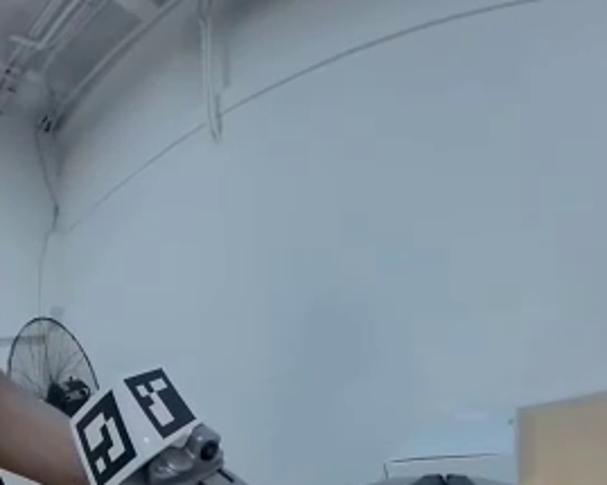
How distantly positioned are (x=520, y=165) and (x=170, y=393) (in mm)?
1008

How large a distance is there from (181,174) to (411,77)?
43.62 inches

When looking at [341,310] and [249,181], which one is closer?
[341,310]

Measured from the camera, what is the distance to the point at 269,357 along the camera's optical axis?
1.26 metres

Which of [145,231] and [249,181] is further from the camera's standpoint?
[145,231]

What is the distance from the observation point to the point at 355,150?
3.928 feet

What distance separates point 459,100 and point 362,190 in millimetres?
436

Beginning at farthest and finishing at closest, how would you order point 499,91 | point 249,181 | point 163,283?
point 163,283, point 249,181, point 499,91

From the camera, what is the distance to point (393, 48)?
1.20 meters

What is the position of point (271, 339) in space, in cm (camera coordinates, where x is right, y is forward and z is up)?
(-12.5, 126.8, -34.5)

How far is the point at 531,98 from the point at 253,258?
1114mm

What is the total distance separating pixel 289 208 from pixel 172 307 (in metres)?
0.74

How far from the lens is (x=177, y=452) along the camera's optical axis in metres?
0.24

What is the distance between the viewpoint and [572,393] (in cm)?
66.5

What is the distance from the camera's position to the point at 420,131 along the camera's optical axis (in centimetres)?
107.3

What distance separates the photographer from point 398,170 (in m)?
1.09

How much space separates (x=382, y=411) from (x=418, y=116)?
38.56 inches

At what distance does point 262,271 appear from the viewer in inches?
52.52

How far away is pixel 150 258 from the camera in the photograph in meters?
1.76

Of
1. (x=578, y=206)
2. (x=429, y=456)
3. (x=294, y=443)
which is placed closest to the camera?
(x=429, y=456)

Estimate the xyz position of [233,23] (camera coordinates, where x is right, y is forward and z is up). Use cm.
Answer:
(-42.4, 178.0, 111.4)

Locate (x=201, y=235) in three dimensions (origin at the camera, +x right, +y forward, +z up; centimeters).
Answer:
(-43.0, 155.9, 3.3)
